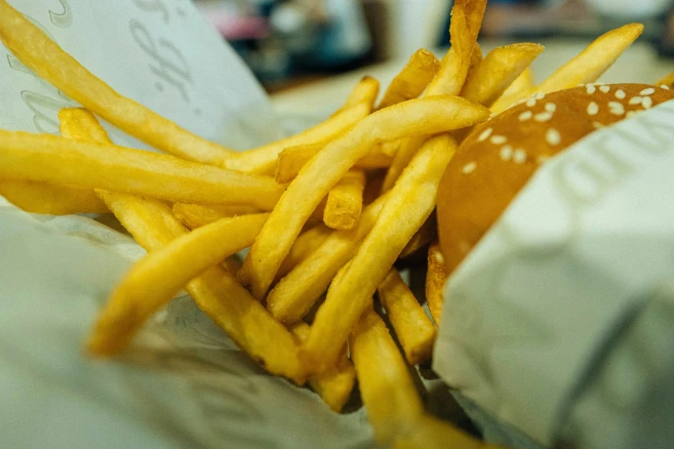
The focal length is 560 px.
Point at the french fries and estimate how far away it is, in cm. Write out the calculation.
Position in the image: (340, 164)
Edge pixels: (243, 264), (457, 96)
Size in the image = √((457 − 243)² + (264 − 96)²) = 272 px
Actual size ≈ 7.4 cm
Depth = focal length × actual size / size in the image = 560 × 7.4 / 272 = 15.2 cm
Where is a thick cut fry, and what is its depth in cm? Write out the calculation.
Position in the image: (205, 285)
Edge pixels: (60, 115), (300, 383)
Size in the image = √((300 − 60)² + (383 − 115)²) = 360 px
Actual size ≈ 9.5 cm
Depth = focal length × actual size / size in the image = 560 × 9.5 / 360 = 14.8 cm
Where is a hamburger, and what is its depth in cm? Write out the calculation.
Position in the image: (524, 154)
Edge pixels: (438, 217), (664, 86)
Size in the image = √((664 − 438)² + (217 − 86)²) = 261 px
Actual size ≈ 6.9 cm
Depth = focal length × actual size / size in the image = 560 × 6.9 / 261 = 14.8 cm
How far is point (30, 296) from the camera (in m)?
0.117
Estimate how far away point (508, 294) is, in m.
0.123
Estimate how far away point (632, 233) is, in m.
0.113
